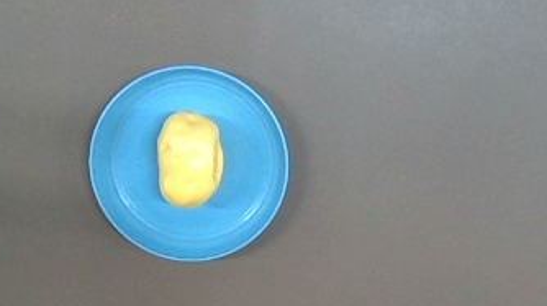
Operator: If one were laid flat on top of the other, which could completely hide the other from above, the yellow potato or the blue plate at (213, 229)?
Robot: the blue plate
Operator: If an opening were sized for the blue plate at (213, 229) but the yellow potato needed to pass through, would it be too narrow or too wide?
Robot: too wide
